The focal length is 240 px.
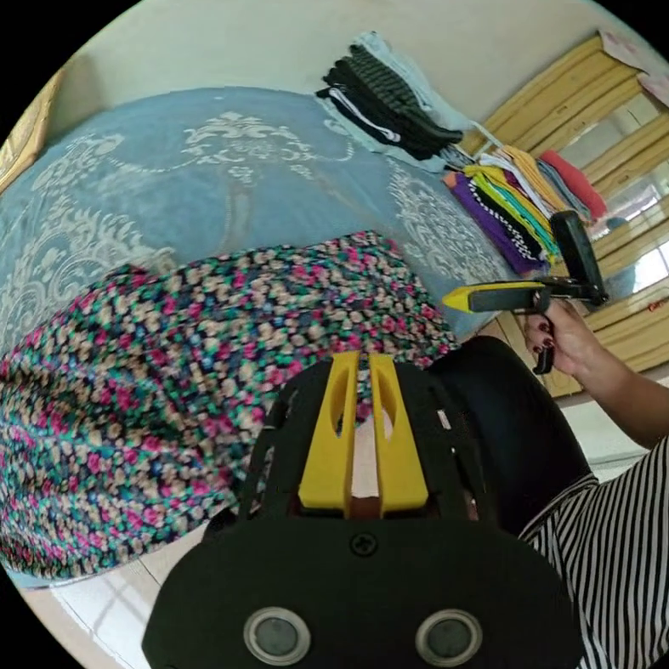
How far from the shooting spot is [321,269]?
0.36 m

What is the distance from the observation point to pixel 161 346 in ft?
0.83

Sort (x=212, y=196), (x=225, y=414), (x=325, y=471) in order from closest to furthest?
(x=325, y=471) < (x=225, y=414) < (x=212, y=196)

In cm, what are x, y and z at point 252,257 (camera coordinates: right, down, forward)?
(-12.4, -11.7, 34.5)

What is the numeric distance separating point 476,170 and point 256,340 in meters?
1.04

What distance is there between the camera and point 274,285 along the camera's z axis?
32.9cm

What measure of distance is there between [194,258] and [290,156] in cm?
41.4

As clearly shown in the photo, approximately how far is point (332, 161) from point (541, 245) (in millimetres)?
792

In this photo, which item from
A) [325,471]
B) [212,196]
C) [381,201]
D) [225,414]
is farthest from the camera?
[381,201]

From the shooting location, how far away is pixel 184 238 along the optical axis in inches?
13.89

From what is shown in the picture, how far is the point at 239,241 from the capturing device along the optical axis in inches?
15.25

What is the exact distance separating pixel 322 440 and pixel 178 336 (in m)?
0.27

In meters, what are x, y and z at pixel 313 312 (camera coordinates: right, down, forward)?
(-0.030, -0.031, 0.337)

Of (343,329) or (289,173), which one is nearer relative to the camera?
(343,329)

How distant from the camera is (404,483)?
59 millimetres

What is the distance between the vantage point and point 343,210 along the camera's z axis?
51.5 centimetres

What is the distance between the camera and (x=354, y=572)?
35mm

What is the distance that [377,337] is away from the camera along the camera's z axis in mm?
360

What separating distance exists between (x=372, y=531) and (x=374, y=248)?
42.8 centimetres

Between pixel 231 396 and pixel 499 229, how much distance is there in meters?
1.02

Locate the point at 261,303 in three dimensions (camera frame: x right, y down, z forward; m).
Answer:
(-0.098, -0.043, 0.316)

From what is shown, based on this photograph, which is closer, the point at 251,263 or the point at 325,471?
the point at 325,471

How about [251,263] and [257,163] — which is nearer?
[251,263]
